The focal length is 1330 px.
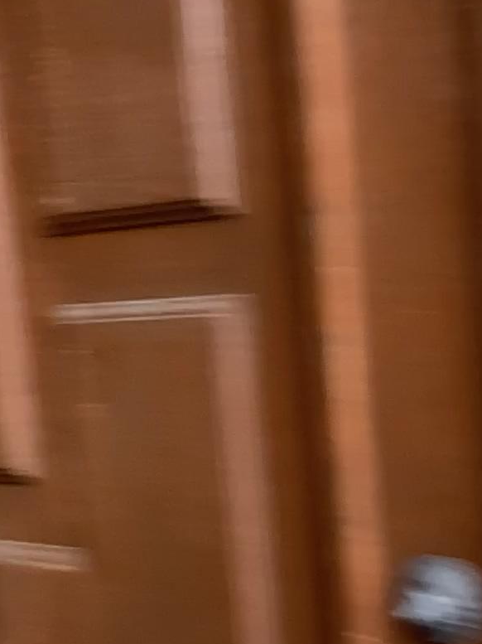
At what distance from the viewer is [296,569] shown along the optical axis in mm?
1016

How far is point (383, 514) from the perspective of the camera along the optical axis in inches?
36.8

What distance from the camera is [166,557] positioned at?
1089mm

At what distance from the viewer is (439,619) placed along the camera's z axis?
0.91 meters

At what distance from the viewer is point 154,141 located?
1.05 metres

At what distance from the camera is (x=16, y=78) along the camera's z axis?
1.15 m

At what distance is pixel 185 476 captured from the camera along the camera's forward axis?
106 centimetres

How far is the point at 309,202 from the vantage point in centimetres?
96

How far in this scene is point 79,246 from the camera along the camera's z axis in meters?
1.13
